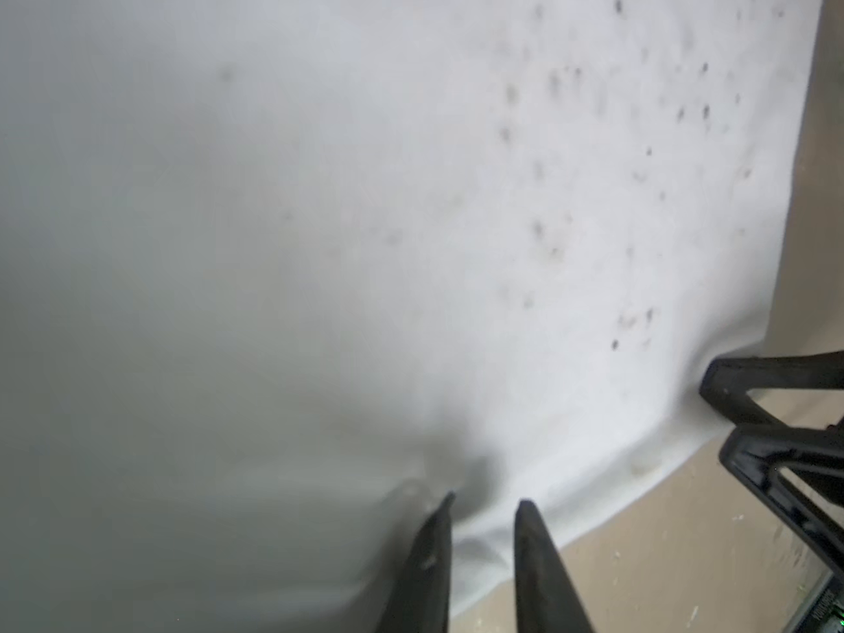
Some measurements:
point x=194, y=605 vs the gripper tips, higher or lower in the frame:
lower
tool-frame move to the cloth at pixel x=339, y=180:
left: 21 millimetres, up: 69 millimetres, forward: 5 millimetres
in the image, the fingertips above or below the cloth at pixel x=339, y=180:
below
